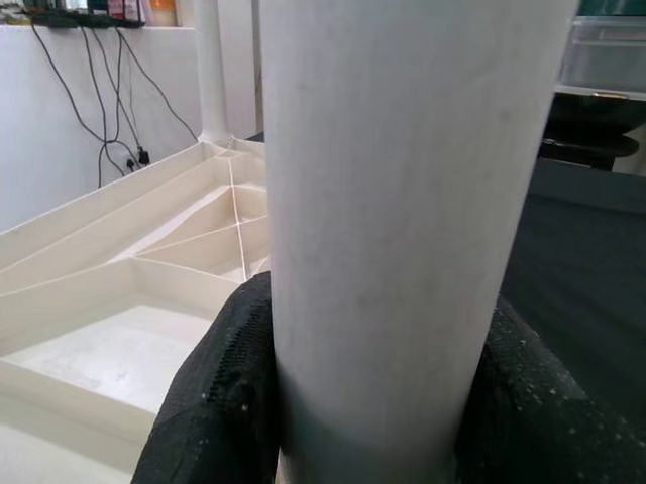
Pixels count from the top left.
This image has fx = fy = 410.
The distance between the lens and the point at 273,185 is 2.3 inches.
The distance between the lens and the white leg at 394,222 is 2.0 inches.
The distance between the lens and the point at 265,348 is 2.6 inches.
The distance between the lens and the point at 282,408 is 2.6 inches.
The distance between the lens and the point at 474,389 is 2.5 inches.
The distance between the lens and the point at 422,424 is 2.4 inches.
